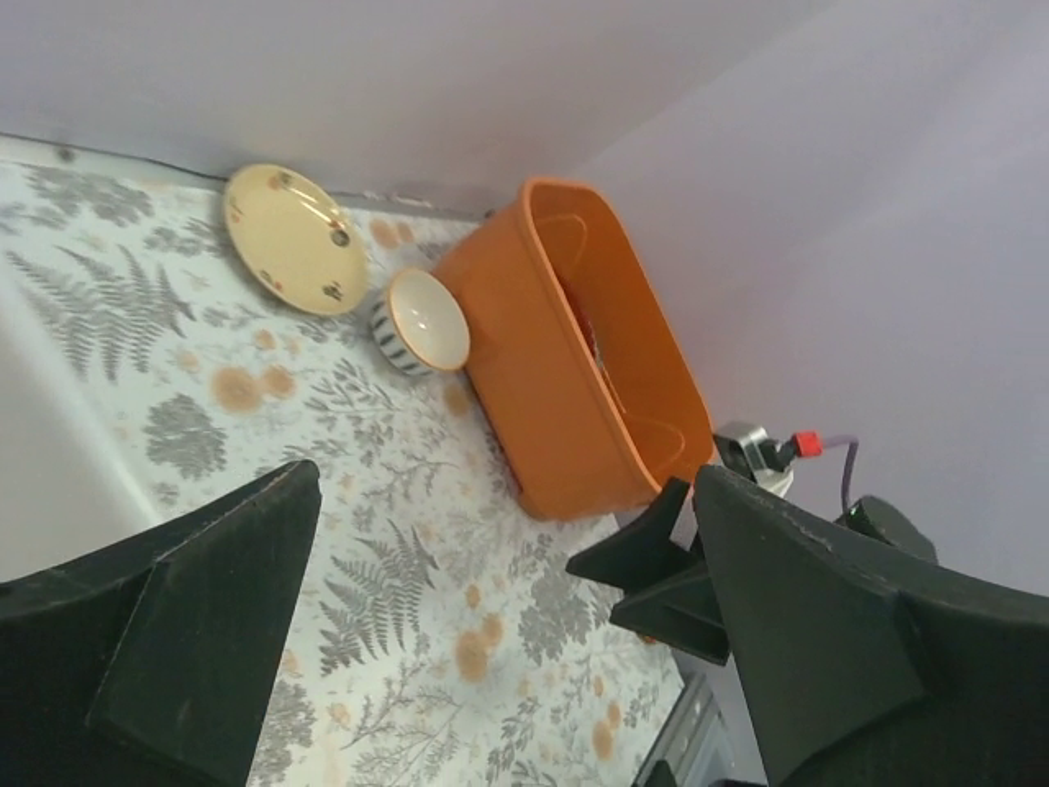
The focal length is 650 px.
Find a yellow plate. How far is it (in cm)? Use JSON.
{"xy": [292, 236], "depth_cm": 59.6}
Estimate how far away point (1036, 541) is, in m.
0.70
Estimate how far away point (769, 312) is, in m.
0.81
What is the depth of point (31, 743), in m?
0.07
